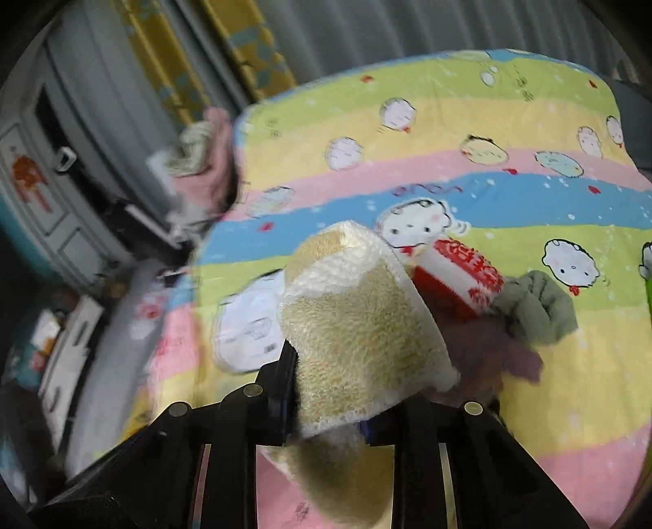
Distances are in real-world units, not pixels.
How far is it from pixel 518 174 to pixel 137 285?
2.236m

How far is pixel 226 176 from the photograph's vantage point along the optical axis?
56.3 centimetres

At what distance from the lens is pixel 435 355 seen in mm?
81

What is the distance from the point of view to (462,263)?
0.163 m

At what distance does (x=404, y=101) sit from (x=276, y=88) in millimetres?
623

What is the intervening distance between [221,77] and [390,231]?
93.3cm

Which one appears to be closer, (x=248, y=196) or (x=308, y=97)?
(x=308, y=97)

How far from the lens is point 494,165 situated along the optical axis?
1.003 feet

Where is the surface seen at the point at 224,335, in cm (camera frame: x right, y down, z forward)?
(-12.7, 7.2, 29.8)

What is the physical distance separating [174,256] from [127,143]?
2.393ft

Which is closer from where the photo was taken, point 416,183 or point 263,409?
point 263,409

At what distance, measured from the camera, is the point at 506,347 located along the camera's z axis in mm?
126

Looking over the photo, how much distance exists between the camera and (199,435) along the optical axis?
0.204 feet

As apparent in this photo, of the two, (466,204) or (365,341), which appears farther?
(466,204)

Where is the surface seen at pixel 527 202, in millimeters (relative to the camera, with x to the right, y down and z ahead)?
(267, -101, 238)

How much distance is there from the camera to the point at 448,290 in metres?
0.168

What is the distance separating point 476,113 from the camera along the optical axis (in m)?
0.341

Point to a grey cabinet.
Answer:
(45, 195)

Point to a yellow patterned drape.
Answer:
[245,49]
